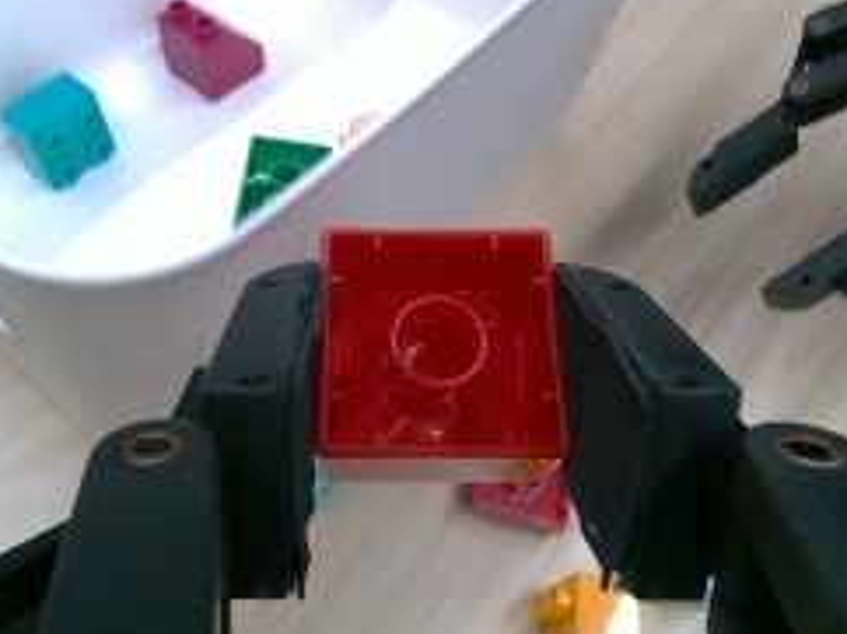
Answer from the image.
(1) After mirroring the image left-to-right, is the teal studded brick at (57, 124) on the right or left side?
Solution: right
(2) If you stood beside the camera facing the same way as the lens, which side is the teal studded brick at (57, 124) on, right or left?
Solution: left
